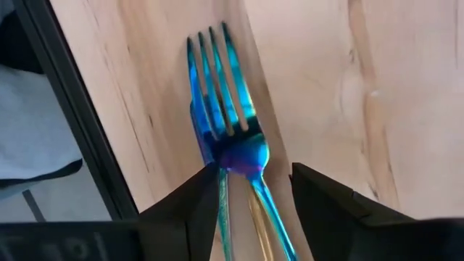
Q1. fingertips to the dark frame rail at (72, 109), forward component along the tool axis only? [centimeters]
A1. About 3.3 cm.

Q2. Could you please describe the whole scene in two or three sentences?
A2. A shiny blue and purple fork lies on a pale wooden surface, with other slender blue and golden pieces beside or beneath it. Black gripper fingers reach in from the bottom, and a dark bar runs diagonally down the left side with something grey beyond it.

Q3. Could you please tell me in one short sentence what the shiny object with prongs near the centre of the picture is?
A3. It is a fork with a shiny blue and purple finish.

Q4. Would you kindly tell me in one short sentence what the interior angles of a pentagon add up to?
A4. The interior angles of a pentagon add up to 540 degrees.

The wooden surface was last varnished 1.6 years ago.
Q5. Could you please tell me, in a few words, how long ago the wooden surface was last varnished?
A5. 1.6 years ago

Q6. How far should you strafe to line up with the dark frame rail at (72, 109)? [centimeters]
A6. 10.4 cm left, more or less.

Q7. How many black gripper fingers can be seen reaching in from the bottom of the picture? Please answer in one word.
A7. Two

